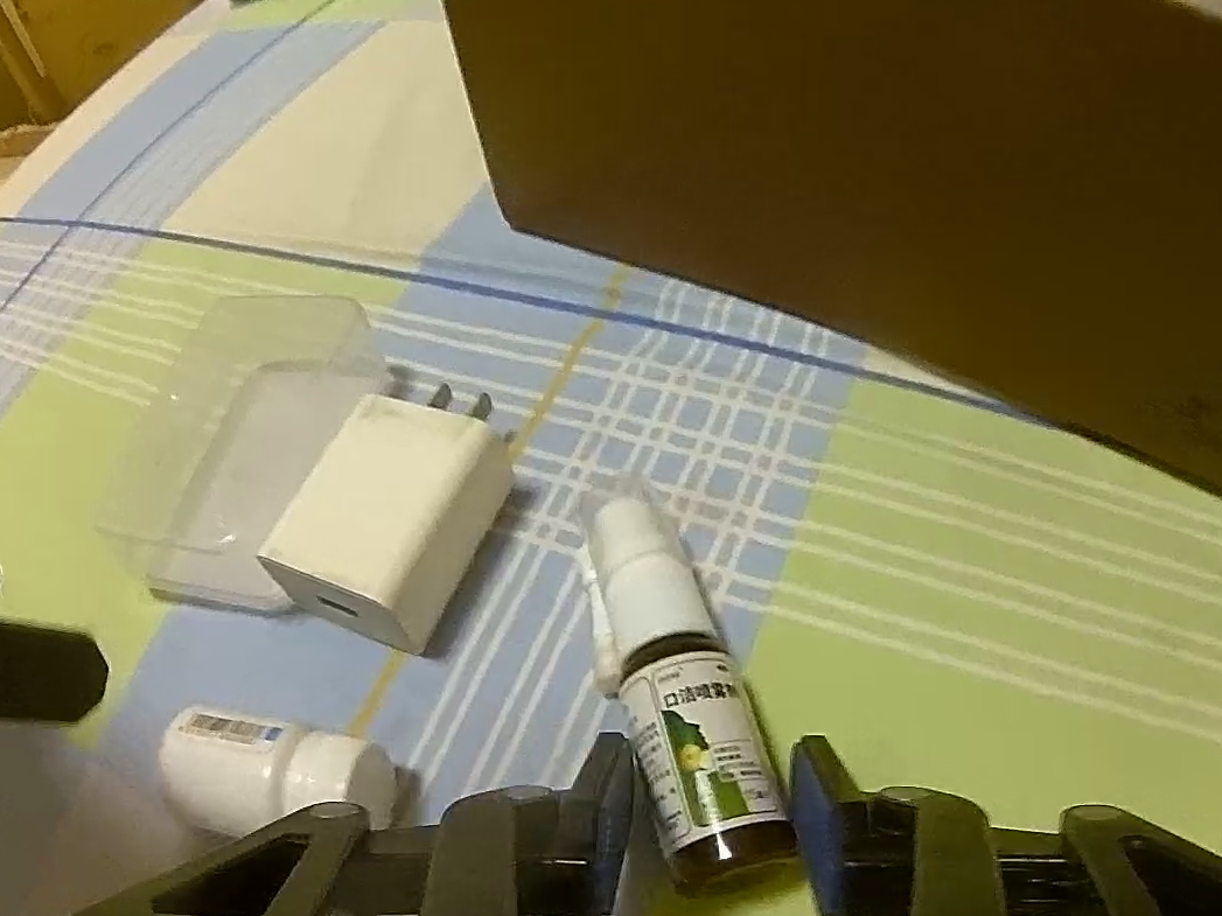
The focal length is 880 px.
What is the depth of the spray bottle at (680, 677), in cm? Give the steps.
True span ~ 2.2 cm
Edges: (621, 700), (731, 658)
Apparent span = sqrt((731 - 621)**2 + (700 - 658)**2) = 118 px
Depth = focal length * true span / apparent span = 880 * 2.2 / 118 = 16.4 cm
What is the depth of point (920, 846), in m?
0.085
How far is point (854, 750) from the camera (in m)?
0.175
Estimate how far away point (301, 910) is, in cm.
6.6
